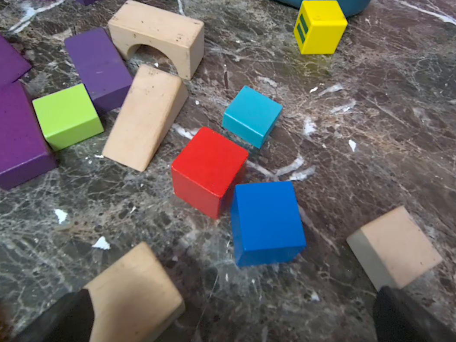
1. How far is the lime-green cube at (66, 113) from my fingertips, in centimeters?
14.1 cm
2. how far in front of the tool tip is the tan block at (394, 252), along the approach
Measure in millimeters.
42 mm
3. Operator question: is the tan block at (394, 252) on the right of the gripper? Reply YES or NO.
YES
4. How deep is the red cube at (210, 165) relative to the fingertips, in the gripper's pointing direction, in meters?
0.062 m
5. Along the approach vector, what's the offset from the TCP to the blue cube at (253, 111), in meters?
0.113 m
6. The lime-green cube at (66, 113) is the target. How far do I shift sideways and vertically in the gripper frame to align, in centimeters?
left: 9.8 cm and up: 2.4 cm
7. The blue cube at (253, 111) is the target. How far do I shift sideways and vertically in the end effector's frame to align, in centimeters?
right: 1.5 cm and up: 2.0 cm
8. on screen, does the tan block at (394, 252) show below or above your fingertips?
above
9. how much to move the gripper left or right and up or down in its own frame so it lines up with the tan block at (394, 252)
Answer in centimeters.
right: 8.0 cm and down: 2.0 cm
